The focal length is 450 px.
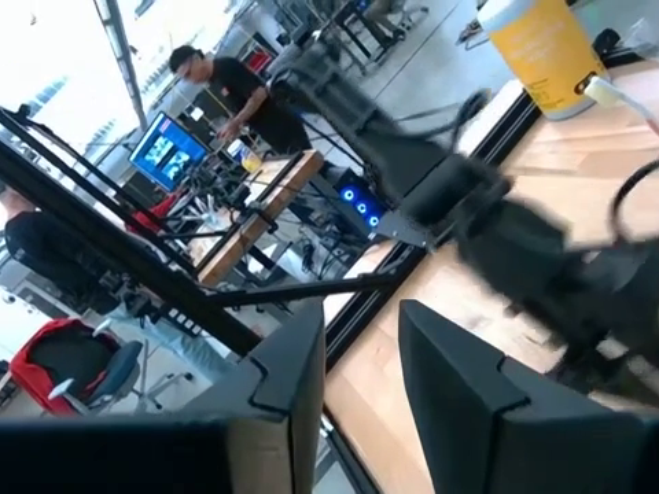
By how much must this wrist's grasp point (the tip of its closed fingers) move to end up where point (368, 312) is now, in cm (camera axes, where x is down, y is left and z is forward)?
(9.1, -5.6, 63.5)

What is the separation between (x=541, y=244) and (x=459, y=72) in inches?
157.65

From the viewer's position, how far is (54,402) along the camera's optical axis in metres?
3.12

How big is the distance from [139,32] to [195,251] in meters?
3.48

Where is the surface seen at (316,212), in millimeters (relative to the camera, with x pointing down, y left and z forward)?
(-223, 84, 2819)

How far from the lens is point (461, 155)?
0.38 m

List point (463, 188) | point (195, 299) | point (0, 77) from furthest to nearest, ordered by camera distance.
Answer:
point (0, 77), point (195, 299), point (463, 188)

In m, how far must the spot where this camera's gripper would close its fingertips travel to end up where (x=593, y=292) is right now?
0.28

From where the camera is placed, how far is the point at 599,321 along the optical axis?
0.33 meters

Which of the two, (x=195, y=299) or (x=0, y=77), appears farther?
(x=0, y=77)

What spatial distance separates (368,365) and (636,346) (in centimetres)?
38.7

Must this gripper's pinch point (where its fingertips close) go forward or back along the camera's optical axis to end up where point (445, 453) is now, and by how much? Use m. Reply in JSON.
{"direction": "back", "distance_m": 0.031}

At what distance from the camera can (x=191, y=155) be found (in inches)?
124.87

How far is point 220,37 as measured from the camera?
496.4 cm

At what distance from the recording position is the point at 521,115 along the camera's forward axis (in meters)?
0.80

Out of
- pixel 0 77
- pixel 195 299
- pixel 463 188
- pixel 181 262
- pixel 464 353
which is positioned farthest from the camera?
pixel 0 77

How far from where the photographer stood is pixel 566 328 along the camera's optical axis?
0.35m

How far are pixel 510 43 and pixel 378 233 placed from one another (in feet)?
1.31

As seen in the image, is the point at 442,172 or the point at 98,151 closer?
the point at 442,172

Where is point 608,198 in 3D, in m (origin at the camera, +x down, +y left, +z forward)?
(-0.060, -0.342, 0.545)

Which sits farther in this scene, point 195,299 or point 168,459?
point 195,299

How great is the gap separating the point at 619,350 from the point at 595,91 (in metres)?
0.22

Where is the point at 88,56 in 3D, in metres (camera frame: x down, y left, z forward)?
(-1.784, 2.260, 4.097)

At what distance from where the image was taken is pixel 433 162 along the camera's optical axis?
1.262 ft

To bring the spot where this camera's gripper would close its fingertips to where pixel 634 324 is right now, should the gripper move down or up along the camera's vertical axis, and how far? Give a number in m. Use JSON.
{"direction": "down", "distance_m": 0.040}

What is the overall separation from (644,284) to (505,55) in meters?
0.53

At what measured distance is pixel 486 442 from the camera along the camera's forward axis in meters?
0.06
